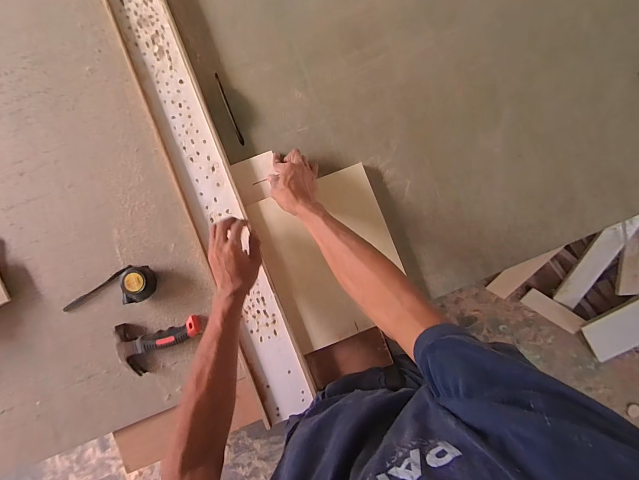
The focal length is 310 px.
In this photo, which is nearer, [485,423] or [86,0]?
[485,423]

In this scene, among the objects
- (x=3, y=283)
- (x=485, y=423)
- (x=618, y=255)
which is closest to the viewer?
(x=485, y=423)

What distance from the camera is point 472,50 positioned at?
2.181 feet

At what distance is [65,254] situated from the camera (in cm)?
61.8

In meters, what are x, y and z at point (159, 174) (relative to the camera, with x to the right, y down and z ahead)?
(-0.321, -0.131, 0.629)

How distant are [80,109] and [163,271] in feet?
1.187

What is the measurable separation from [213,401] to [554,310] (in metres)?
1.456

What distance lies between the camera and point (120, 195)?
0.627 metres

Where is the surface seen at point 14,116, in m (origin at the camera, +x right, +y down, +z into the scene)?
(-0.597, -0.241, 0.617)

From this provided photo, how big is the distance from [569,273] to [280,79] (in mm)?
1434

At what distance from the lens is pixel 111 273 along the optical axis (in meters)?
0.617

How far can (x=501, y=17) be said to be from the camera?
659mm

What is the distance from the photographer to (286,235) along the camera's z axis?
2.039 feet

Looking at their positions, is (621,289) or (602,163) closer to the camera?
(602,163)

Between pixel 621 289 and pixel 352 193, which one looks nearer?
pixel 352 193

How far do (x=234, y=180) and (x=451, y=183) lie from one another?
1.467 ft

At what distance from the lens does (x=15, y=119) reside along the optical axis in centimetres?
61.6

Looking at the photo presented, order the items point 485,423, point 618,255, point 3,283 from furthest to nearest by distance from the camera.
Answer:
point 618,255 > point 3,283 > point 485,423

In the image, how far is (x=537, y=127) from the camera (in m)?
0.639

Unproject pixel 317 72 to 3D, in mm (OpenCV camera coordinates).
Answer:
(-3, -346, 652)

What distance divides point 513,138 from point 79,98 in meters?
0.882

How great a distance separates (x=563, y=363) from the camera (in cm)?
140.0

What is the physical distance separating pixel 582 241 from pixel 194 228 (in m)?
1.535
